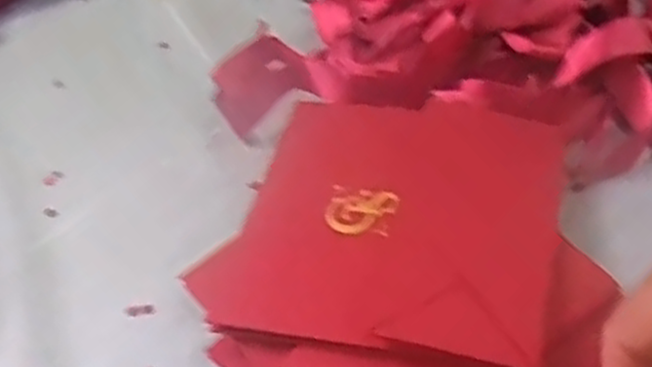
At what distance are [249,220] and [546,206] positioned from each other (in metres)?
0.14

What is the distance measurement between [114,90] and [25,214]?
101mm

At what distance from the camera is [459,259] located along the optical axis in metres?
0.33

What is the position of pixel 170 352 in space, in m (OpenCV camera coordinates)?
(-0.068, 0.075, 0.348)

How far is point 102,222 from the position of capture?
0.41 meters

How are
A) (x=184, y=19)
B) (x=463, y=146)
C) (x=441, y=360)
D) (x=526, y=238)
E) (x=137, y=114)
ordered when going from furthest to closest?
(x=184, y=19) > (x=137, y=114) > (x=463, y=146) > (x=526, y=238) > (x=441, y=360)

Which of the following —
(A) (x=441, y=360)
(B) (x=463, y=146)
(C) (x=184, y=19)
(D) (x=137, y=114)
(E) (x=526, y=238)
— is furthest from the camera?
(C) (x=184, y=19)

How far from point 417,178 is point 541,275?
76 mm

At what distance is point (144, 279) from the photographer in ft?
1.24

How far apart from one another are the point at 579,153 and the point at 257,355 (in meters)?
0.20

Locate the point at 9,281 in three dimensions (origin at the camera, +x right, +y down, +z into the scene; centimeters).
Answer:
(-15.1, 4.8, 38.7)

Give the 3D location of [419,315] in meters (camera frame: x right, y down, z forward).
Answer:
(0.038, 0.054, 0.312)

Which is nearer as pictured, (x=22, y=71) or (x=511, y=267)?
(x=511, y=267)

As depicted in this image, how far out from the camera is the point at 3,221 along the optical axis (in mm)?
413

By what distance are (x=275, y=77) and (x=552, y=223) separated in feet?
0.57

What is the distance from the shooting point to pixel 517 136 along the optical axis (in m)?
0.37

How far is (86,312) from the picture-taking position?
369 mm

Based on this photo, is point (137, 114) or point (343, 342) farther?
point (137, 114)

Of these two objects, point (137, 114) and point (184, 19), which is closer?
point (137, 114)

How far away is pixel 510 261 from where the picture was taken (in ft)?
1.08

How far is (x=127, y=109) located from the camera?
467 millimetres

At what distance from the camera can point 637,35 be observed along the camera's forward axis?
1.301ft

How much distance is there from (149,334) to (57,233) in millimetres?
85
